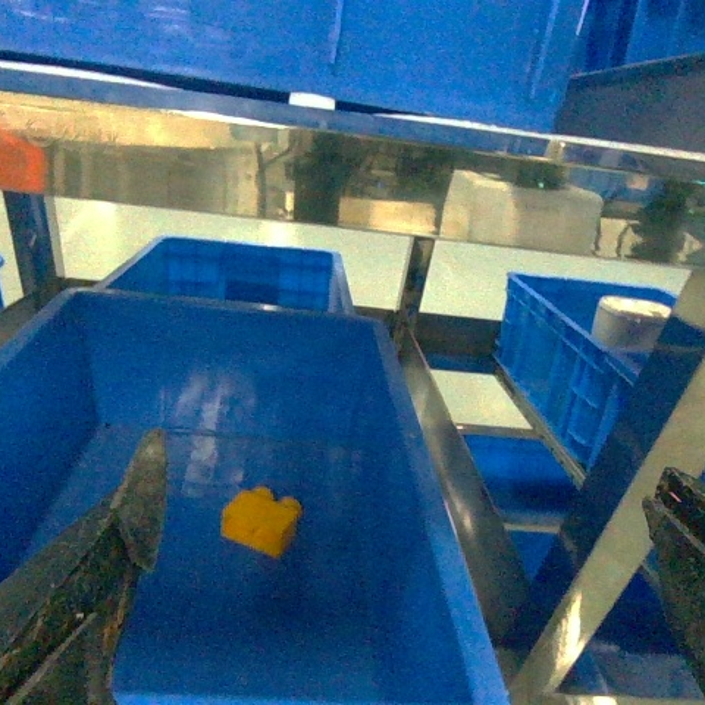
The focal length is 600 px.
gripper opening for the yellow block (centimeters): 7.2
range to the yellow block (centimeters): 55.6
